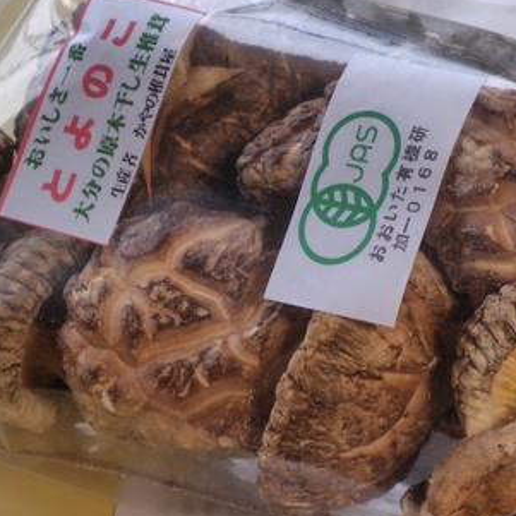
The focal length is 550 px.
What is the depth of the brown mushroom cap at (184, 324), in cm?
10.5
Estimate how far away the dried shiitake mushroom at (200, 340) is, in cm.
10.5
